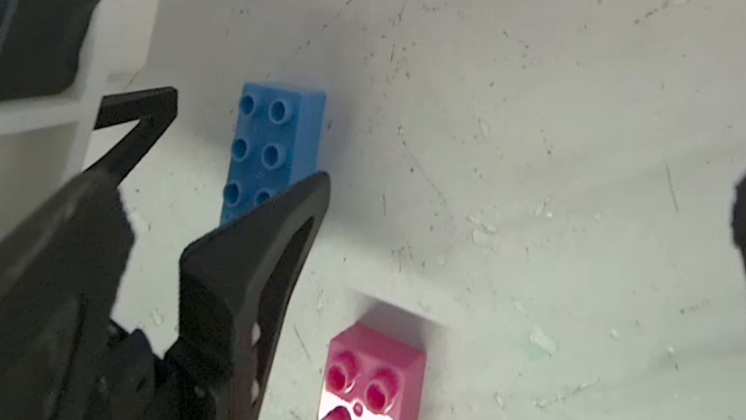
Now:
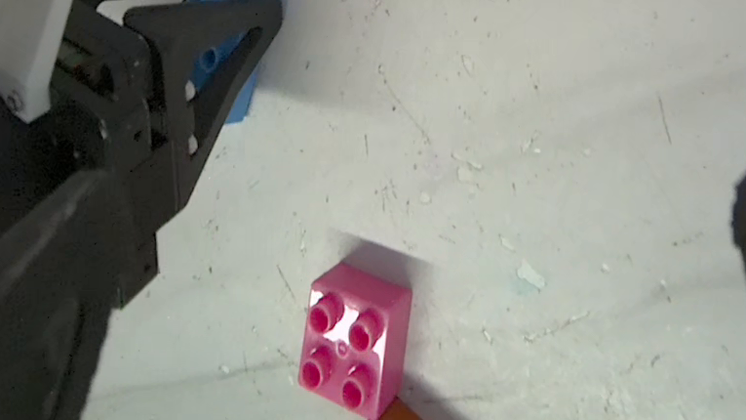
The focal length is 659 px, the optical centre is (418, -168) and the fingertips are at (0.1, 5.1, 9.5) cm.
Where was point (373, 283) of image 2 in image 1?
[389, 344]
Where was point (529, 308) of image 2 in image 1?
[540, 373]
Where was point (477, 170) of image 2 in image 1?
[491, 233]
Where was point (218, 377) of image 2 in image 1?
out of view
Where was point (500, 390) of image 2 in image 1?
out of view
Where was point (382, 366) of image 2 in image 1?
out of view
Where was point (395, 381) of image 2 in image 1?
out of view
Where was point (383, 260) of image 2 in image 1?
[398, 321]
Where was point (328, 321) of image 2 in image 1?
[344, 380]
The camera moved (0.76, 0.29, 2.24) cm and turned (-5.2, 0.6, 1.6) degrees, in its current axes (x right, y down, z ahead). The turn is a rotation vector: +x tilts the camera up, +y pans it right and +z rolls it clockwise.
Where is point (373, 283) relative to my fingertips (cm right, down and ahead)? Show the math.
In image 1: (389, 344)
Lens distortion: small, but non-square pixels can throw off triangulation
Depth ~ 24.2 cm
Right of the camera ~ -1.6 cm
Down from the camera ~ 15.5 cm
From the fingertips = (right, down, depth) - fingertips = (-1.6, 15.5, 24.2) - (0.1, 5.1, 9.5) = (-1.7, 10.4, 14.7) cm
Is that point where the fingertips would close? no
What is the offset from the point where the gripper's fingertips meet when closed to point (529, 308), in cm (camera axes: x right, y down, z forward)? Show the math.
In image 1: (540, 373)
Lens distortion: small, but non-square pixels can throw off triangulation
Depth ~ 22.6 cm
Right of the camera ~ 3.8 cm
Down from the camera ~ 15.2 cm
From the fingertips = (right, down, depth) - fingertips = (3.8, 15.2, 22.6) - (0.1, 5.1, 9.5) = (3.7, 10.1, 13.1) cm
Is that point where the fingertips would close? no
